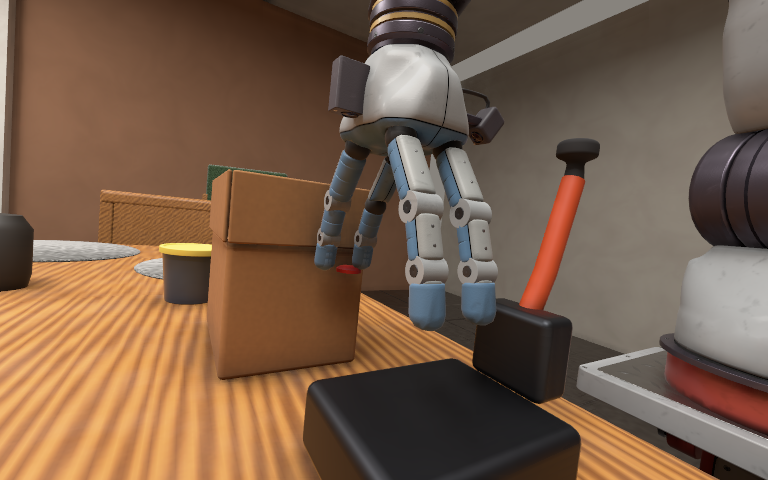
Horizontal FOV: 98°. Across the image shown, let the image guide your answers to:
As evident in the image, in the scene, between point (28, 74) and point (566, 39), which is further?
point (566, 39)

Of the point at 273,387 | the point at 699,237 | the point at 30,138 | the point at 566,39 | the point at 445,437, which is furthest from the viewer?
the point at 566,39

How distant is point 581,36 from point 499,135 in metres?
1.215

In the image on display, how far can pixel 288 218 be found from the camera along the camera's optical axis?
29.7 centimetres

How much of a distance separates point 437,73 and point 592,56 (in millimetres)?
3992

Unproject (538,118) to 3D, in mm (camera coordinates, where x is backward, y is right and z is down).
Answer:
(-3701, 1696, -1334)

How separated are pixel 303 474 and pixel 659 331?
11.087ft

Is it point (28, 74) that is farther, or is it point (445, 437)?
point (28, 74)

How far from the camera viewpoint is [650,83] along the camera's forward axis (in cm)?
281.5

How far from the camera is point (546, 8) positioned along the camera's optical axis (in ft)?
10.141

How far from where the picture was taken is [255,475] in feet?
0.626

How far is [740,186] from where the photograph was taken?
0.301m

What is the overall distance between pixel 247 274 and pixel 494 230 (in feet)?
13.522

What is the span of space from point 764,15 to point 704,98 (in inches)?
124.36

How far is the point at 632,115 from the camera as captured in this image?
2.917 metres

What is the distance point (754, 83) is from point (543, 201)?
3577 mm

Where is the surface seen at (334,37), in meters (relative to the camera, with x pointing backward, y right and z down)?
(-3.803, -0.558, -2.284)

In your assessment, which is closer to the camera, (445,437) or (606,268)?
(445,437)

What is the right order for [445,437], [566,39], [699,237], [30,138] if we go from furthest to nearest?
[566,39], [30,138], [699,237], [445,437]

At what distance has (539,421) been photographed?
0.193m

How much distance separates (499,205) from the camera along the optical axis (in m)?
4.091

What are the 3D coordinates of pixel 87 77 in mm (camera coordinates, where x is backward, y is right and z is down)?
(-2791, -2454, -1345)

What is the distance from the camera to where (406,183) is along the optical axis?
0.180 m
